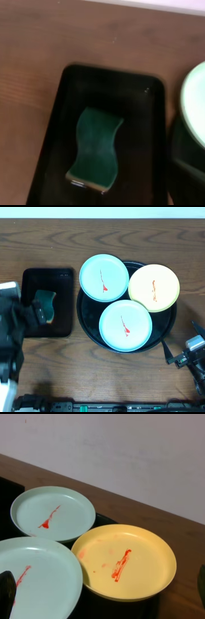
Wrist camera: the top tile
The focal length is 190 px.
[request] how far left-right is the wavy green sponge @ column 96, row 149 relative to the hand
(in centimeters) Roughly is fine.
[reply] Right by 3 cm
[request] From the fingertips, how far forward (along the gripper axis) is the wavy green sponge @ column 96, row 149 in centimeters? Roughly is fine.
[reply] 15 cm
